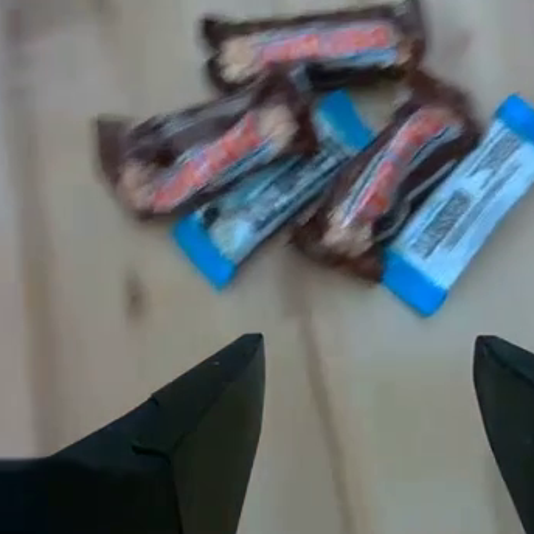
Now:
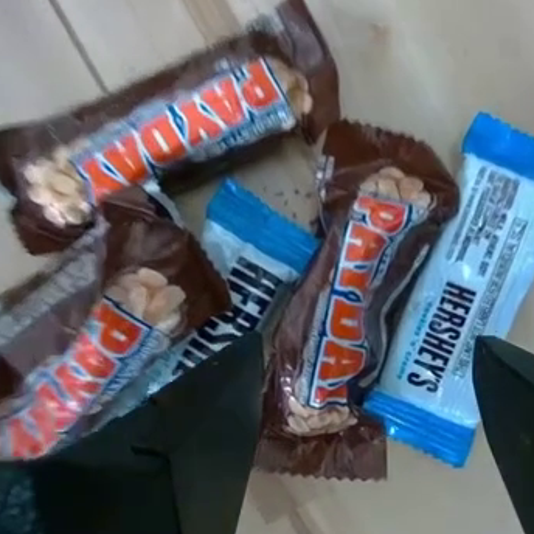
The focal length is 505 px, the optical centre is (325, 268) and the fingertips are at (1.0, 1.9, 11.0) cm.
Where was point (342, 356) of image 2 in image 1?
[375, 196]
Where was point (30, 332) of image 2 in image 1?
[192, 129]
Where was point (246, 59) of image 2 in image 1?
[375, 20]
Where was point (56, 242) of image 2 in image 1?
[224, 88]
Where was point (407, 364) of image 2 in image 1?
[413, 237]
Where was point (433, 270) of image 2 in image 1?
[451, 180]
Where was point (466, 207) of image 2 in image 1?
[484, 146]
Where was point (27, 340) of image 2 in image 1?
[189, 133]
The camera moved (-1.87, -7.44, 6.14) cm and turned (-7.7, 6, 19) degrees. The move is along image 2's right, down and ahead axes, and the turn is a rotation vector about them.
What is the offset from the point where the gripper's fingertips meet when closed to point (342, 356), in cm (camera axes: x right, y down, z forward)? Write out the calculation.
In image 1: (375, 196)
Lens distortion: small
Without the rotation = (375, 196) rotated by (7.7, -6, -19) degrees = (285, 122)
Parallax in y = 122 - 356 = -234 px
Pixels from centre = 122 - 268 = -146 px
Depth = (focal length * move down - pixels from centre * move ahead) / parallax = (505 * (-7.44) - (-146) * 6.14) / (-234) = (-3757.2 - (-896.44)) / (-234) = -2860.76 / (-234) = 12.2 cm
Right of the camera = (x - centre x) * depth / focal length = (342 - 325) * 12.2 / 505 = 0.4 cm
Down from the camera = (y - centre y) * depth / focal length = (356 - 268) * 12.2 / 505 = 2.1 cm
From the fingertips = (right, down, depth) - fingertips = (0.4, 2.1, 12.2) - (1.0, 1.9, 11.0) = (-0.6, 0.2, 1.2) cm
Is that point where the fingertips would close? maybe
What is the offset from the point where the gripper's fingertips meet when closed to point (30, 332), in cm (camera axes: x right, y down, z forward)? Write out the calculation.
In image 1: (192, 129)
Lens distortion: small
Without the rotation = (192, 129) rotated by (7.7, -6, -19) degrees = (74, 112)
Parallax in y = 112 - 332 = -220 px
Pixels from centre = 112 - 268 = -156 px
Depth = (focal length * move down - pixels from centre * move ahead) / parallax = (505 * (-7.44) - (-156) * 6.14) / (-220) = (-3757.2 - (-957.84)) / (-220) = -2799.36 / (-220) = 12.7 cm
Right of the camera = (x - centre x) * depth / focal length = (30 - 325) * 12.7 / 505 = -7.4 cm
Down from the camera = (y - centre y) * depth / focal length = (332 - 268) * 12.7 / 505 = 1.6 cm
From the fingertips = (right, down, depth) - fingertips = (-7.4, 1.6, 12.7) - (1.0, 1.9, 11.0) = (-8.4, -0.3, 1.7) cm
Is that point where the fingertips would close? no
